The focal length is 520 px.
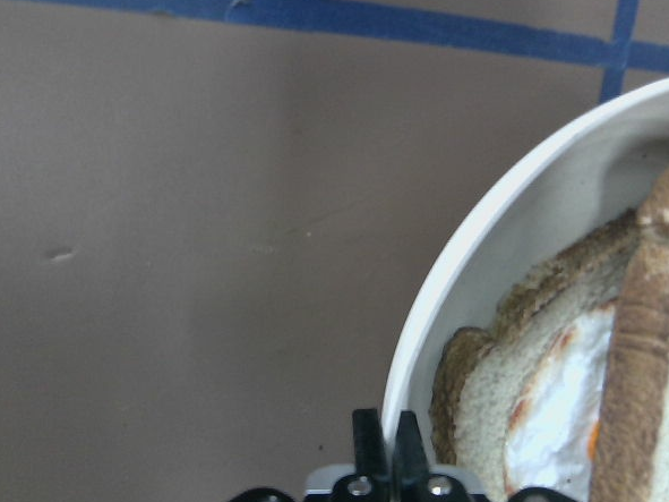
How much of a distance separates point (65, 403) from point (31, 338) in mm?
25

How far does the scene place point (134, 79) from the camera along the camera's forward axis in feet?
0.49

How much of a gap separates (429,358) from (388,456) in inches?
1.24

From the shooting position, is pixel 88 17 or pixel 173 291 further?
pixel 173 291

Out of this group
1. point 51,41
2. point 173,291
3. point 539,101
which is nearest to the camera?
point 51,41

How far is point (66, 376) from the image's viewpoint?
0.17 meters

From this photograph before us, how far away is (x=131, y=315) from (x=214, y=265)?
0.03 m

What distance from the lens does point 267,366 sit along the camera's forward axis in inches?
7.40

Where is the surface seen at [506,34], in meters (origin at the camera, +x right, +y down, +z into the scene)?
(0.060, -0.075, 0.182)

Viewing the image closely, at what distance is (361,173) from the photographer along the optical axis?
7.06 inches

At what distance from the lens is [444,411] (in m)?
0.16

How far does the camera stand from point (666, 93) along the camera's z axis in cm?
13.8

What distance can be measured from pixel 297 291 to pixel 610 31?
0.497 ft

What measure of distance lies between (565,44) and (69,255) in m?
0.18

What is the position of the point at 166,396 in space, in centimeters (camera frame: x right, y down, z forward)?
(-5.7, 4.9, 17.9)

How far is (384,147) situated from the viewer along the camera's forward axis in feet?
0.59

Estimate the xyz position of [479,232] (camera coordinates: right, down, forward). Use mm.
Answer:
(37, -5, 132)

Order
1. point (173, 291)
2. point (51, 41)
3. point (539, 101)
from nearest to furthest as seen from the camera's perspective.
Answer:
point (51, 41)
point (173, 291)
point (539, 101)

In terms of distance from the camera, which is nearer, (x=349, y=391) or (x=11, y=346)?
(x=11, y=346)

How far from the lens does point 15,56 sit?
141 millimetres

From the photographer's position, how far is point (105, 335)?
16.8 centimetres
